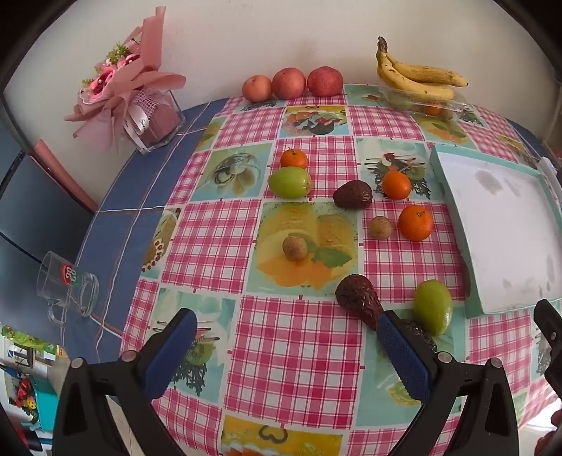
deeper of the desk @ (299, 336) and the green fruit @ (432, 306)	the desk
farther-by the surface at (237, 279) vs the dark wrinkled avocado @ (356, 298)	6 cm
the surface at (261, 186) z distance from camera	28 cm
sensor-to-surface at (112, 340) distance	22 cm
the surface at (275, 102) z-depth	40 cm
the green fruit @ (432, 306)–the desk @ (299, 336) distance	12 cm
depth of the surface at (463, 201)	21 cm
